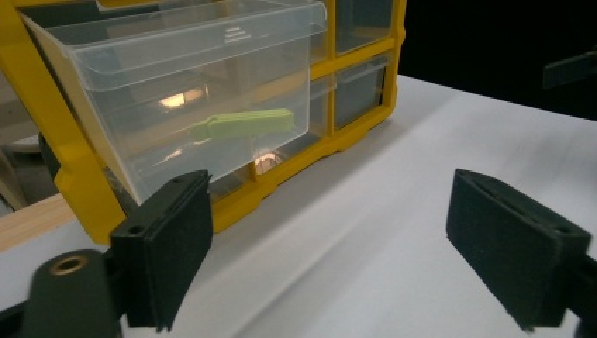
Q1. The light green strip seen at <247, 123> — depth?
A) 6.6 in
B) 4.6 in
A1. A)

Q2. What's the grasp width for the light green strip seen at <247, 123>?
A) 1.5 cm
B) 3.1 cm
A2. A)

